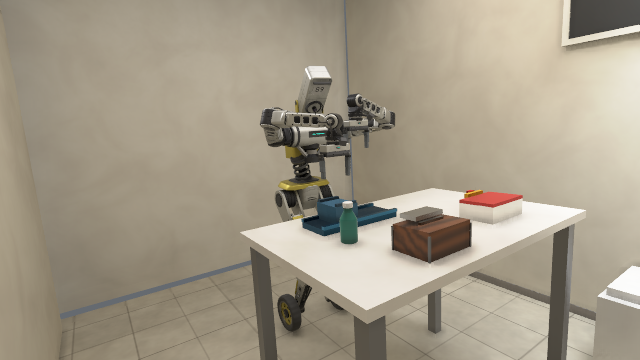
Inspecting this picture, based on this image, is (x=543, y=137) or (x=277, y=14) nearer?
(x=543, y=137)

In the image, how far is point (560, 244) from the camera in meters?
1.312

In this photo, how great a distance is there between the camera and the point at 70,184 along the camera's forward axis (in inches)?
90.96

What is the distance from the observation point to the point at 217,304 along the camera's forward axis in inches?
92.55

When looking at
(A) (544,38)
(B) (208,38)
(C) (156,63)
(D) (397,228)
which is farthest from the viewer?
(B) (208,38)

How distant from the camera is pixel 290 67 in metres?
3.142

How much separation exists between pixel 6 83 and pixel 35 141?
0.618m

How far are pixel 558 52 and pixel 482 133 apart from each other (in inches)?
24.43

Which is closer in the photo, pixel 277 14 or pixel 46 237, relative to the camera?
pixel 46 237

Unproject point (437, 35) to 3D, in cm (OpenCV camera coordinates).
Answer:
(86.2, -106.1, 251.4)

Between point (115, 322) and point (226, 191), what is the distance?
1.206m

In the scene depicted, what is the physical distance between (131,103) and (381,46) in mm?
2055

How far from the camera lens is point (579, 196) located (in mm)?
1912

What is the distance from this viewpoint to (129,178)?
2503mm

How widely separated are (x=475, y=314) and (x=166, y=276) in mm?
2250

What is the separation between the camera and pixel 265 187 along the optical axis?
3122mm

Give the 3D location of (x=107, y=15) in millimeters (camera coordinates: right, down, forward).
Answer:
(-1447, -1120, 2332)

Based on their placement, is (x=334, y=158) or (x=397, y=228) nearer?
(x=397, y=228)

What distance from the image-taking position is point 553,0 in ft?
6.195

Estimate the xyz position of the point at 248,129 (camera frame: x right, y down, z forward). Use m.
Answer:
(-0.621, -0.439, 2.976)

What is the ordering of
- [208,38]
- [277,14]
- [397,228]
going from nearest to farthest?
[397,228], [208,38], [277,14]

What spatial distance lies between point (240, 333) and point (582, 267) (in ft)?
6.555

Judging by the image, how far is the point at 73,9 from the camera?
2.227 metres
